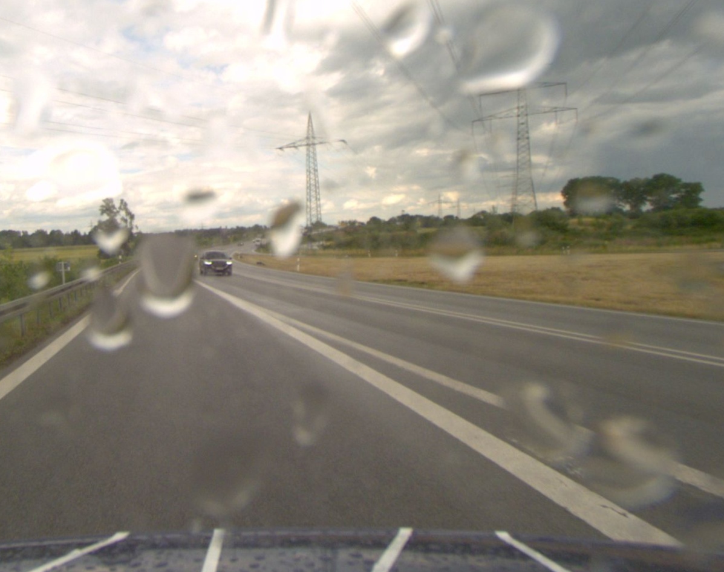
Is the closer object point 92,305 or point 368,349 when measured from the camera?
point 368,349

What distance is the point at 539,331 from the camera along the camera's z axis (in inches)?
458

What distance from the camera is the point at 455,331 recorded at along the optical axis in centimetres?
1138

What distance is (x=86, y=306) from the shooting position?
15.3 meters

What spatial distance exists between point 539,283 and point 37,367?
74.2ft

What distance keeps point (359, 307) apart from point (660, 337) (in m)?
6.60

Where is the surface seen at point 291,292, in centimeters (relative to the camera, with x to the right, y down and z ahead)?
(-276, 26, 2035)

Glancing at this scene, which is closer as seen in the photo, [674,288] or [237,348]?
[237,348]

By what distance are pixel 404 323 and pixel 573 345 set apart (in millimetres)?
3338

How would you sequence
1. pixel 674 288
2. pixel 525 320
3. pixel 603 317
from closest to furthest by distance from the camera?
pixel 525 320, pixel 603 317, pixel 674 288

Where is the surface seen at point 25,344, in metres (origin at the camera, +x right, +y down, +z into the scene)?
(-6.30, 1.14, 9.20)

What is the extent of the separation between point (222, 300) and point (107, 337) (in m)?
7.12

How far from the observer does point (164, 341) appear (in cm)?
955

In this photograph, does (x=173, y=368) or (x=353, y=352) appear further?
(x=353, y=352)

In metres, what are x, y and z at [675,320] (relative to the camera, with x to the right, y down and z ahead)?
(6.47, 0.70, 14.27)

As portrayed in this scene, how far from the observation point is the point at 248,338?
979 centimetres

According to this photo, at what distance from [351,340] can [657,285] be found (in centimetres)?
1862

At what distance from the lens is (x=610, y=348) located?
9.93 metres

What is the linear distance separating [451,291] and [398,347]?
42.7 feet

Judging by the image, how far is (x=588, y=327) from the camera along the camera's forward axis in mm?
12553

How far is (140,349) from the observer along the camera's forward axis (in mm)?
8801

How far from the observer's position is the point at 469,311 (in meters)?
15.2

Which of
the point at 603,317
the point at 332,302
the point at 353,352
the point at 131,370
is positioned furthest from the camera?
the point at 332,302
